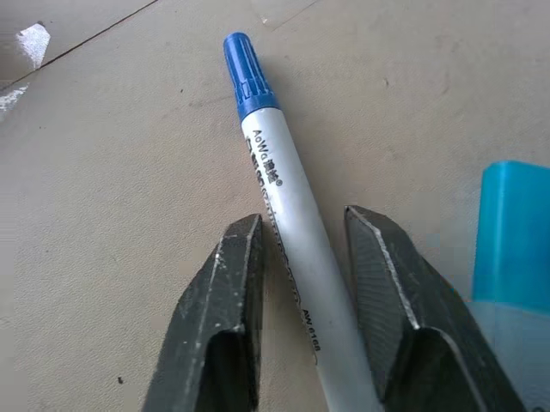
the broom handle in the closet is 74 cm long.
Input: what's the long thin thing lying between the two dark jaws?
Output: a marker pen
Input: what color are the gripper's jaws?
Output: the jaws are black with some worn, lighter edges.
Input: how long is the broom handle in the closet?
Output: the broom handle is 74 cm long.
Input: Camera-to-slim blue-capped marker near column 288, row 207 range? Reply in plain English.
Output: Around 4.3 inches.
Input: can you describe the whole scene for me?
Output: a silvery-white marker with a blue cap lies on a beige, slightly worn surface, between two dark gripper jaws. a bright teal object pokes in at the right edge, and there are a couple of shiny pale patches at the upper left.
